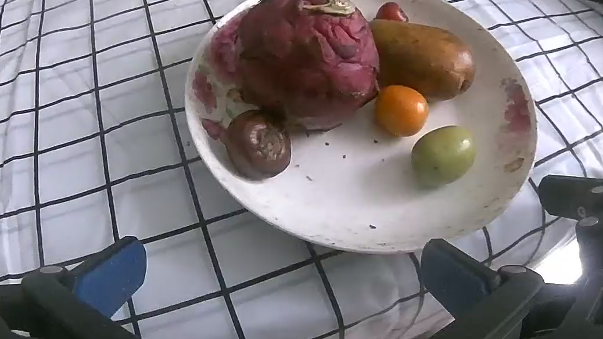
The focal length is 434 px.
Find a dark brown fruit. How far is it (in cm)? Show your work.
Location: (261, 143)
Endpoints: (247, 111), (268, 178)
Span in the image = √((268 - 247)² + (178 - 111)²) = 70 px
True span ≈ 3.5 cm
Distance from the camera = focal length × true span / span in the image = 434 × 3.5 / 70 = 21.7 cm
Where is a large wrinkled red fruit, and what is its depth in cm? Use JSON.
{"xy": [308, 55], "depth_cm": 19.6}
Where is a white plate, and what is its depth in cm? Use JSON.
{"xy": [473, 216], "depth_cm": 19.7}
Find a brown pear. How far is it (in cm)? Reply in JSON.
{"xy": [425, 59], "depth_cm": 23.4}
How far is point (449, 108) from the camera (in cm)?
25.7
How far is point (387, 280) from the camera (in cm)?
20.2
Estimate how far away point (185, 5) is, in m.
0.326
